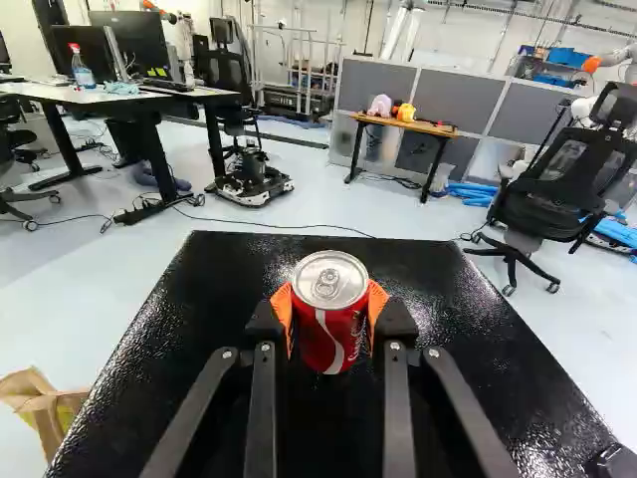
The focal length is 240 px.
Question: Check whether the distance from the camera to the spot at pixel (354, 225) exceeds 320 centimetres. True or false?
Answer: false

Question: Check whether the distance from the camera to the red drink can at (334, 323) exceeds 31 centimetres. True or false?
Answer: false

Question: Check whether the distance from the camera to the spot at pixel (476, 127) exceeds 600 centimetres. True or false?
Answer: false

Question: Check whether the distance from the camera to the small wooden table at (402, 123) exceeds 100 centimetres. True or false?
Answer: true

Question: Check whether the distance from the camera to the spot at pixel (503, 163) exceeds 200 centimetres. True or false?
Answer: true

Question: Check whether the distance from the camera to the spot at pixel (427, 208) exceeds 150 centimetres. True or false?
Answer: true

